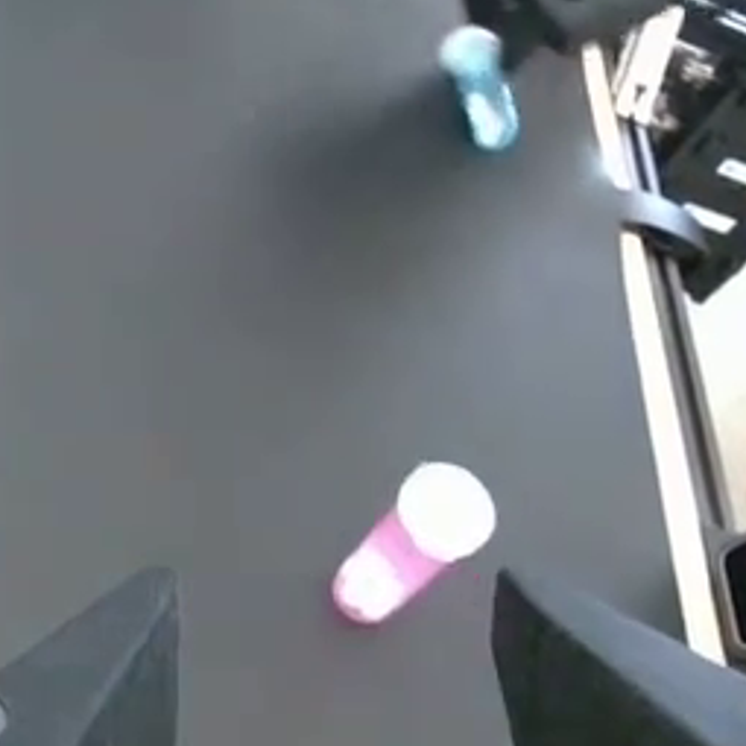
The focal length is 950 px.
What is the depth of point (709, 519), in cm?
38.3
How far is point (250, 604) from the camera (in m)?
0.296
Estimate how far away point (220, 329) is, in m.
0.354
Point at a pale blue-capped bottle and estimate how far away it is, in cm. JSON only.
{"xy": [469, 51], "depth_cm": 46.0}
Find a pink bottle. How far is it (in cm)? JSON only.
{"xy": [431, 530], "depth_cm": 26.3}
